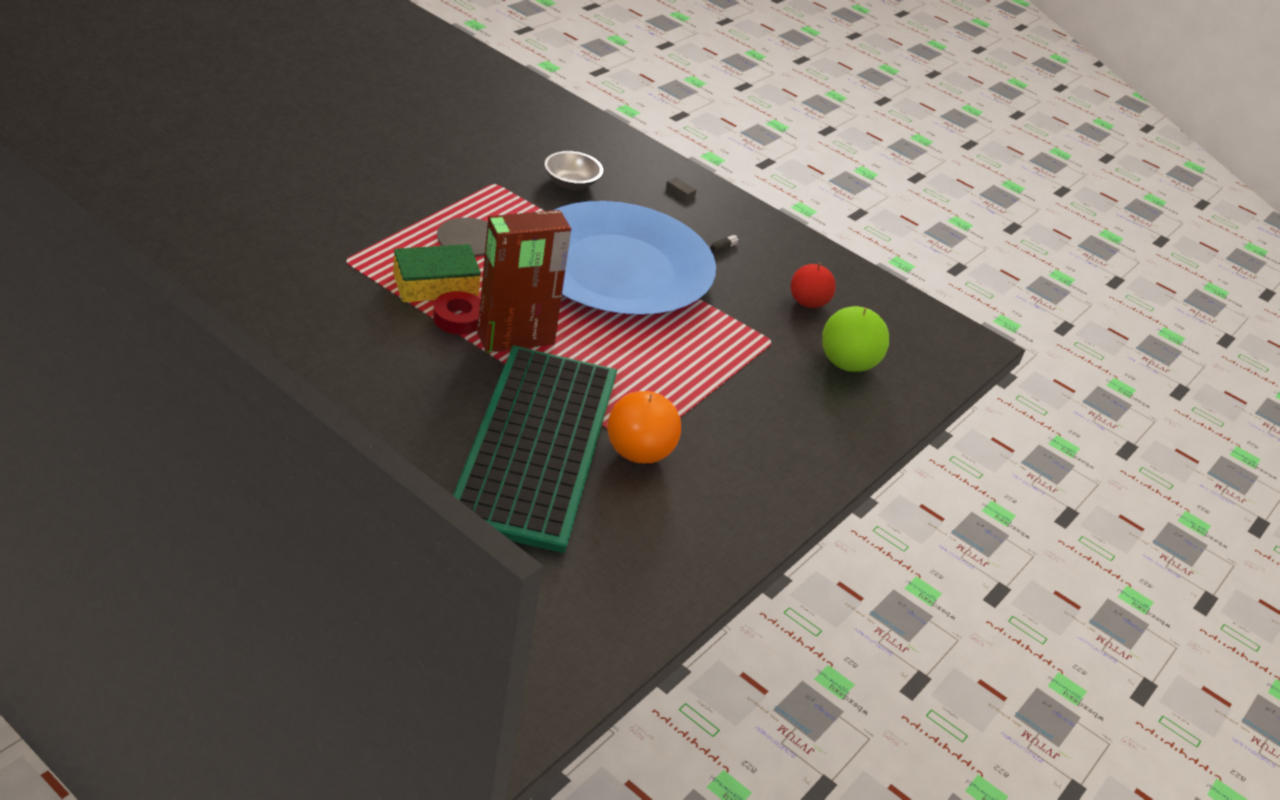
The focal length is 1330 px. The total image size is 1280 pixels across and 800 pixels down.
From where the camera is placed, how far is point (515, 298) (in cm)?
155.9

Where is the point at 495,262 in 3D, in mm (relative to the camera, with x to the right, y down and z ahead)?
(-165, -157, 1512)

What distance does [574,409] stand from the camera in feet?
4.992

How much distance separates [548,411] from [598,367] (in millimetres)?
105

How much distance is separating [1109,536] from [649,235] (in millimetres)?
1422

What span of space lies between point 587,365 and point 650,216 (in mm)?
349

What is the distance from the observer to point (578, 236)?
5.932ft

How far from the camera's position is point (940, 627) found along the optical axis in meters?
2.485

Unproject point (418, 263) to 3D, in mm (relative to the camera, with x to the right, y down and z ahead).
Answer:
(-276, -170, 1649)

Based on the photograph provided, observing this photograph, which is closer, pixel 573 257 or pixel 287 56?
pixel 573 257

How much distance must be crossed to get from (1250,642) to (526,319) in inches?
68.93

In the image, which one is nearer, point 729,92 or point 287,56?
point 287,56

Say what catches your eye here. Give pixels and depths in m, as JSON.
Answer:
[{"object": "bowl", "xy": [573, 170], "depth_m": 1.937}, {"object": "block", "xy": [681, 188], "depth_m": 1.935}]

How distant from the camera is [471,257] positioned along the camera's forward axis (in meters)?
1.676

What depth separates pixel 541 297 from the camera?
1.573 meters

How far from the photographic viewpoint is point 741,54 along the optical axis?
13.742 feet

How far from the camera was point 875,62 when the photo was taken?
4.296 m

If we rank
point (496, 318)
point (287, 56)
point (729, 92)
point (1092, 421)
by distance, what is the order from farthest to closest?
point (729, 92) > point (1092, 421) > point (287, 56) > point (496, 318)
